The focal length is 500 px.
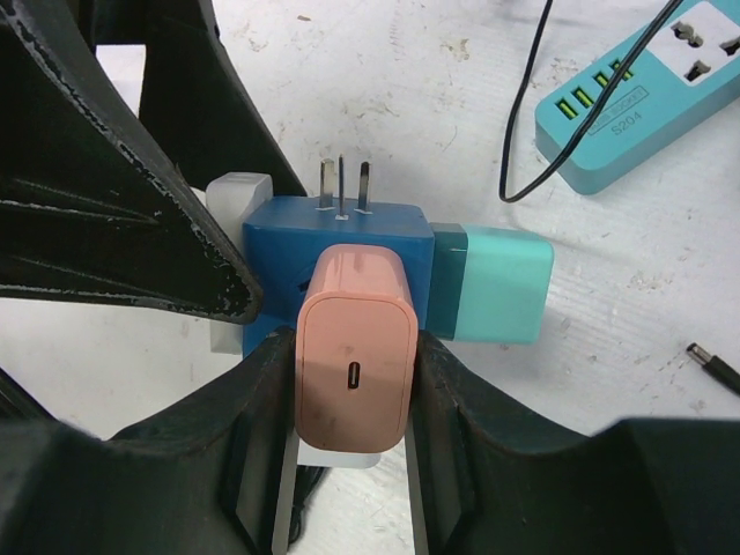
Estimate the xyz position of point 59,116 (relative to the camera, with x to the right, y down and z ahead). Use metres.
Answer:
(-0.070, -0.036, 0.110)

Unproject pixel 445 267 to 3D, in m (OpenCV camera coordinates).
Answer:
(0.026, -0.003, 0.177)

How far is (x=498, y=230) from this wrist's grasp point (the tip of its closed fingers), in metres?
0.076

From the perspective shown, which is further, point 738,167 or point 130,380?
point 130,380

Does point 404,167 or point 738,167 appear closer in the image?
point 738,167

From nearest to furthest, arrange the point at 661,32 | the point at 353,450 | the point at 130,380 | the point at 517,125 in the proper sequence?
1. the point at 353,450
2. the point at 661,32
3. the point at 517,125
4. the point at 130,380

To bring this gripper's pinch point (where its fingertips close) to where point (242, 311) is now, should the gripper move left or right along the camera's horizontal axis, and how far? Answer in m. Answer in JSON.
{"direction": "left", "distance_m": 0.030}

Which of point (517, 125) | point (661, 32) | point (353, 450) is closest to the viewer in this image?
point (353, 450)

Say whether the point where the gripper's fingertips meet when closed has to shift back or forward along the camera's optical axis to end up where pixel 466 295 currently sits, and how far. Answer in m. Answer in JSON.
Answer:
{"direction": "forward", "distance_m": 0.030}

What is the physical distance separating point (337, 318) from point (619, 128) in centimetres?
19.9

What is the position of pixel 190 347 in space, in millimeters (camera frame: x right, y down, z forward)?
(-121, 47, 337)

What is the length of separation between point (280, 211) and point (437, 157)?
16.5 centimetres

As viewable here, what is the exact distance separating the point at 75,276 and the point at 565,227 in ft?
0.760

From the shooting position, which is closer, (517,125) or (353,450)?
(353,450)

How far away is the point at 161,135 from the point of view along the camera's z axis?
0.207 meters

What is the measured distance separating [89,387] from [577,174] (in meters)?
0.352

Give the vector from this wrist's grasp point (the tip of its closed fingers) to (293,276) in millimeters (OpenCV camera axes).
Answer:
(-18, -18, 3)

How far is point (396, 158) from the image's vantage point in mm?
314

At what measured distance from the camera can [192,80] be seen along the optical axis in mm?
198

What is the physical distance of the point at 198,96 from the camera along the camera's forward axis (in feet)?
0.659

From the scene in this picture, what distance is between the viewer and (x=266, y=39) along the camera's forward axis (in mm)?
374

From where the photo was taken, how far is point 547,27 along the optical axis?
11.77 inches

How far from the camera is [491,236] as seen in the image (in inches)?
7.07

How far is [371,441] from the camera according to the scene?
0.392 ft

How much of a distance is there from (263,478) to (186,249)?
64 millimetres

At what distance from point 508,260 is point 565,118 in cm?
11.7

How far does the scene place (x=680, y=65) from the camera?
238 mm
